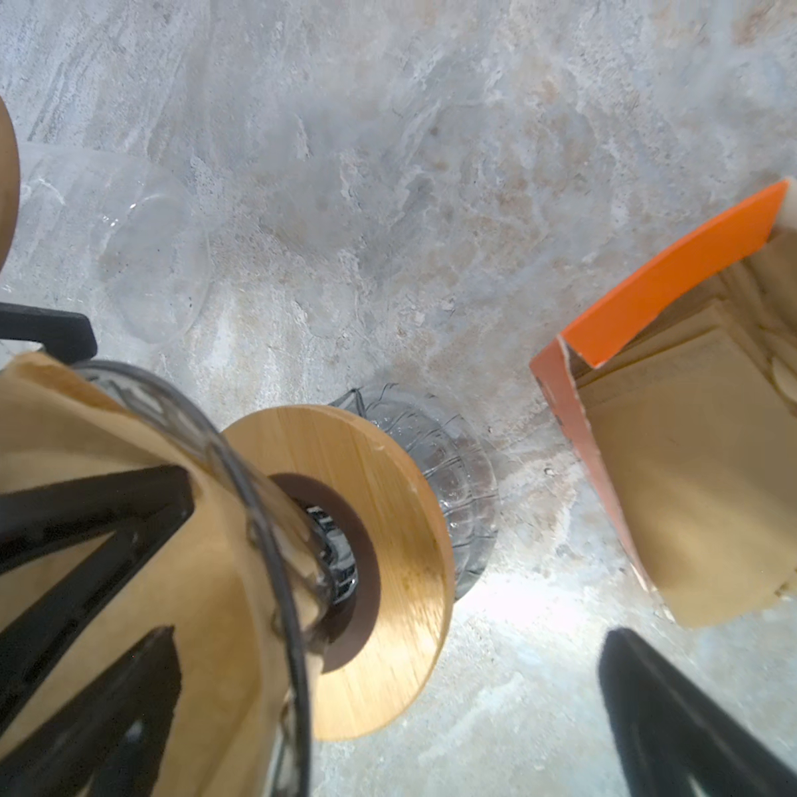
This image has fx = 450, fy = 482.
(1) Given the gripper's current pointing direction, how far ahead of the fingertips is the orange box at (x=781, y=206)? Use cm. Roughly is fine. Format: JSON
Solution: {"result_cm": 4}
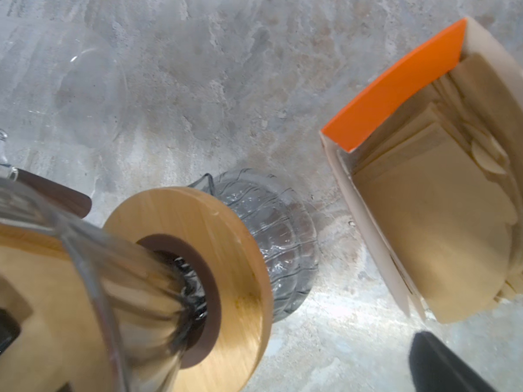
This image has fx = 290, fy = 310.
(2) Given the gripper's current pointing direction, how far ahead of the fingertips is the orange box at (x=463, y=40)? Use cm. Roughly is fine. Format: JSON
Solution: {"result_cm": 4}
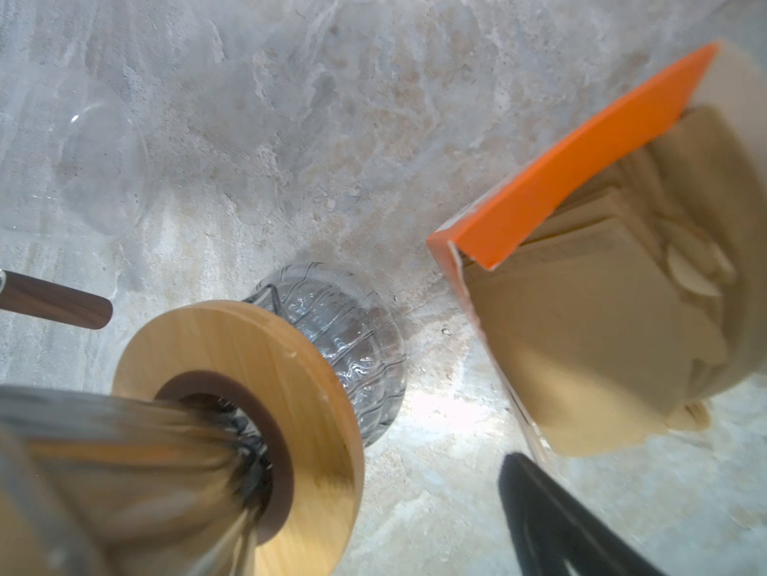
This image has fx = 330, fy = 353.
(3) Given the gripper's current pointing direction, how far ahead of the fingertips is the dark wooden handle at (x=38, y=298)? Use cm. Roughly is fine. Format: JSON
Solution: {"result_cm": 11}
